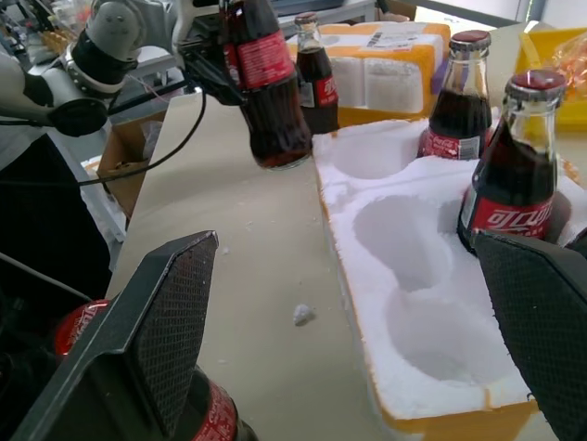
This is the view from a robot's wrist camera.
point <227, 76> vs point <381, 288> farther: point <227, 76>
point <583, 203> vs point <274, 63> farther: point <274, 63>
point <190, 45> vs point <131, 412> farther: point <190, 45>
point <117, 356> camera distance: 55mm
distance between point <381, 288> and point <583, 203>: 145mm
